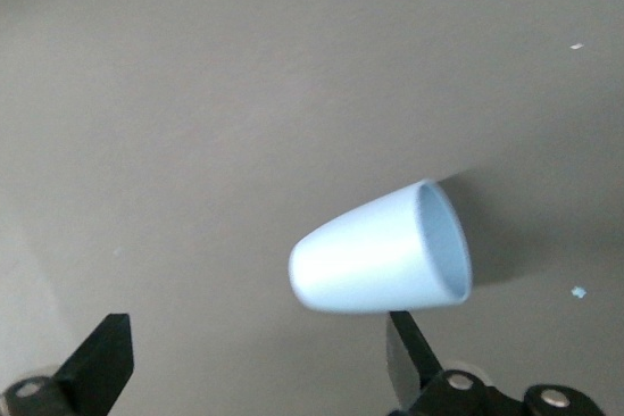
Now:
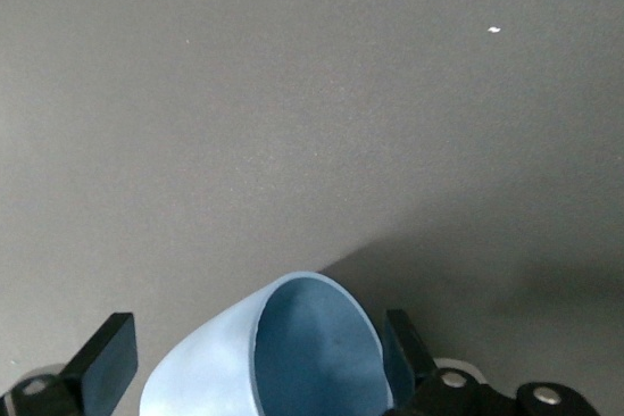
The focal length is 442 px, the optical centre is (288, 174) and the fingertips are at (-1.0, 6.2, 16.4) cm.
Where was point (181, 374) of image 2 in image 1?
[342, 235]
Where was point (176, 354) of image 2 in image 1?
[328, 227]
